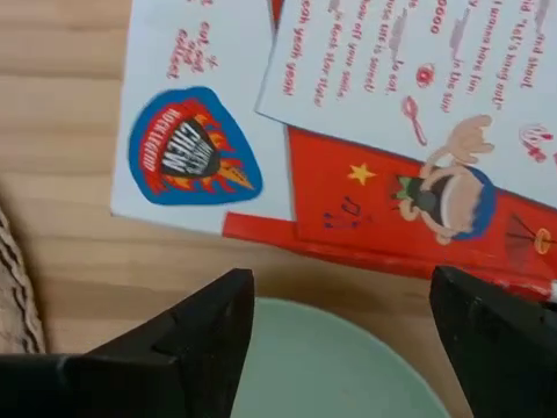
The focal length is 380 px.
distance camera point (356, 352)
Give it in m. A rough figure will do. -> 0.17
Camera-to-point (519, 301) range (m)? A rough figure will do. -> 0.07
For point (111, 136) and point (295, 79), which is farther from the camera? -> point (111, 136)
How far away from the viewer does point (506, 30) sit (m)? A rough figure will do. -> 0.12
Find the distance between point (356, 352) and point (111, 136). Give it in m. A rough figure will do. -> 0.18
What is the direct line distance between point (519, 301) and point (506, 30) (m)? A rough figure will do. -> 0.09
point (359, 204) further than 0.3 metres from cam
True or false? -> false
